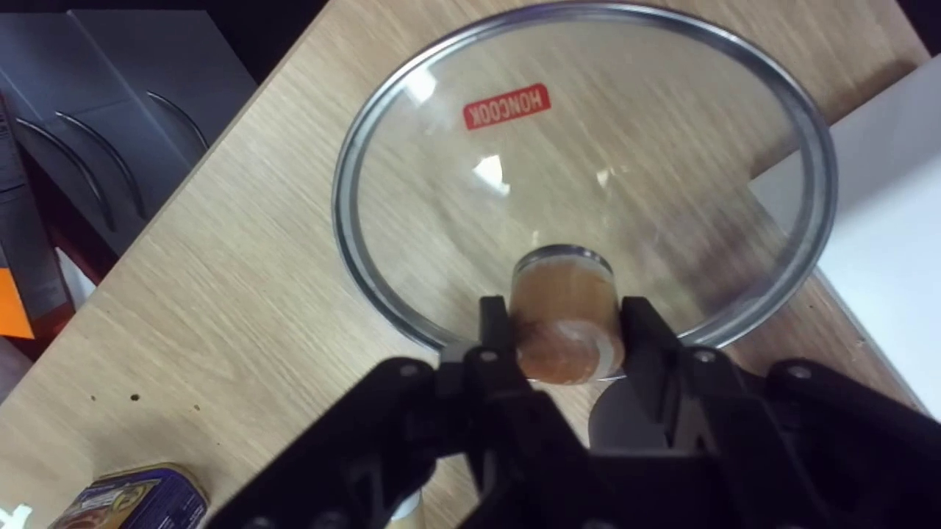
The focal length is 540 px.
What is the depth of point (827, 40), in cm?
21.4
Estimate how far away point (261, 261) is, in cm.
30.4
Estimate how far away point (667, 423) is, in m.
0.13
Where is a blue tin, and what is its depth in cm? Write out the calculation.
Position in the image: (148, 499)
Edge pixels: (78, 495), (205, 495)
Span in the image = 205 - 78 = 127 px
True span ≈ 9.0 cm
Distance from the camera = focal length × true span / span in the image = 540 × 9.0 / 127 = 38.3 cm
